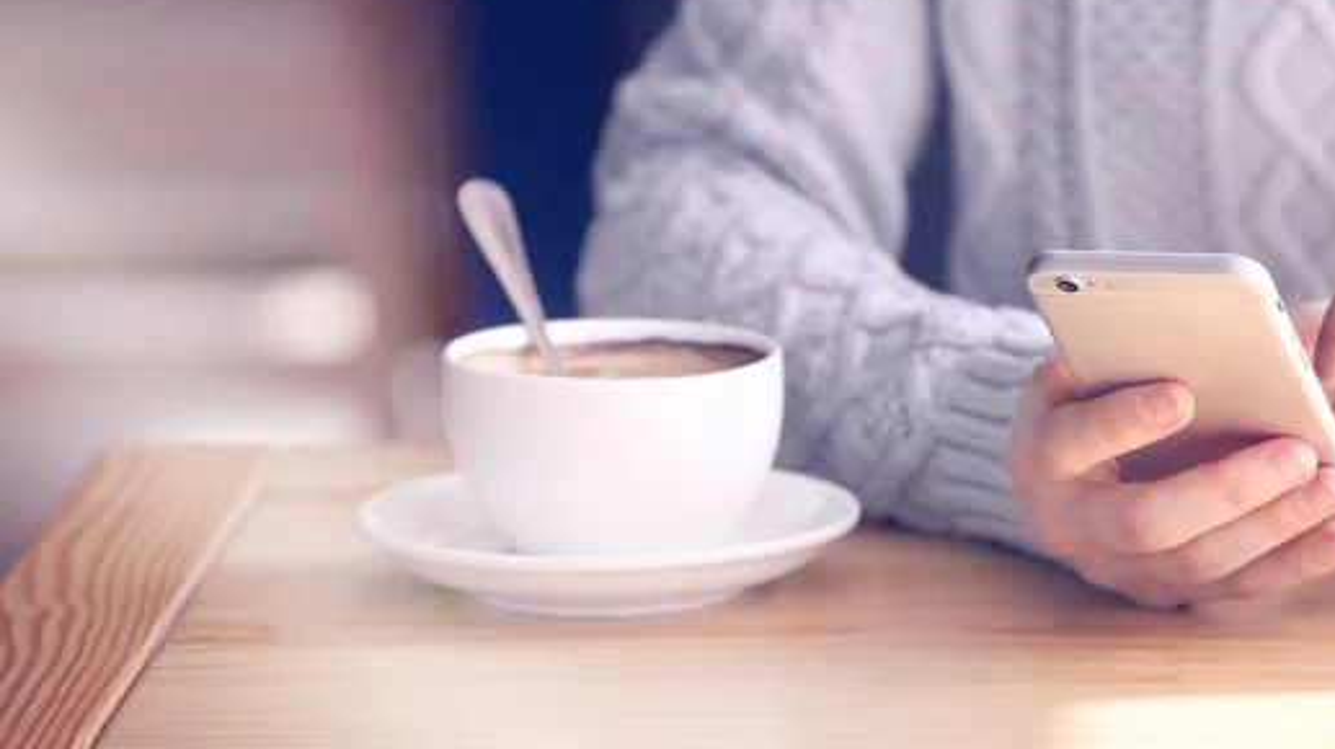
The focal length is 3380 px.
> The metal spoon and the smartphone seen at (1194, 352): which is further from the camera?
the metal spoon
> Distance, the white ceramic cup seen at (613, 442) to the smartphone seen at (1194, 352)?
~17.3 centimeters
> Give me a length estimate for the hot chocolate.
~9.5 centimeters
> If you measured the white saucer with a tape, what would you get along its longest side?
~14.4 centimeters
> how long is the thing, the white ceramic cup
~9.8 centimeters
